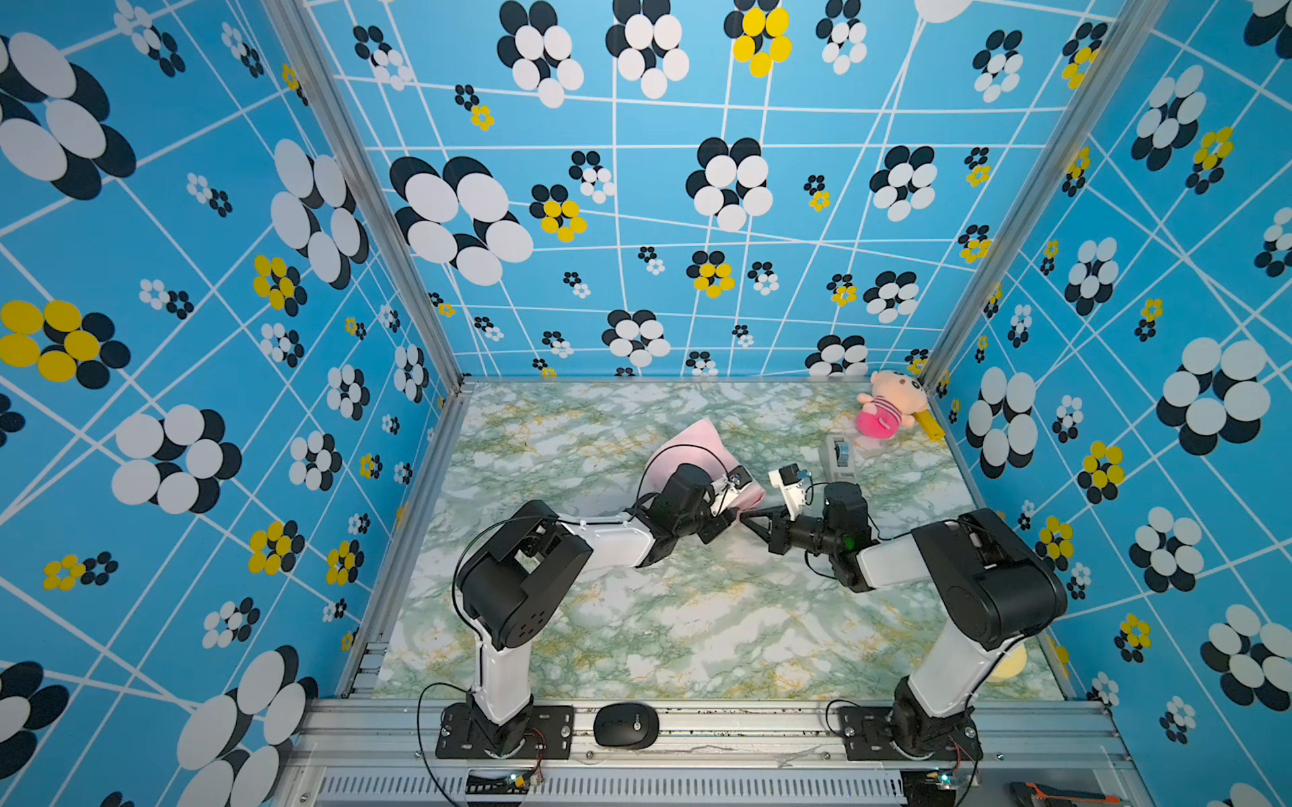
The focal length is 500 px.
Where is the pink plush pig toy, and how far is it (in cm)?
(894, 400), 109.9 cm
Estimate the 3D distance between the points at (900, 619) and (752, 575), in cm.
26.1
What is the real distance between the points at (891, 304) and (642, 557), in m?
0.818
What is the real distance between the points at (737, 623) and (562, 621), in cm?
30.6
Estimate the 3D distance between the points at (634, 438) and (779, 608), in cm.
46.9
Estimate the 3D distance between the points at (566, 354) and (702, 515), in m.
0.599
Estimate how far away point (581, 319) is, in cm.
113.1
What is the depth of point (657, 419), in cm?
115.3
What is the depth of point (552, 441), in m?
1.115
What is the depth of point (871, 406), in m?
1.078
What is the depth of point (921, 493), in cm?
102.3
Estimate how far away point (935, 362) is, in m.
1.192
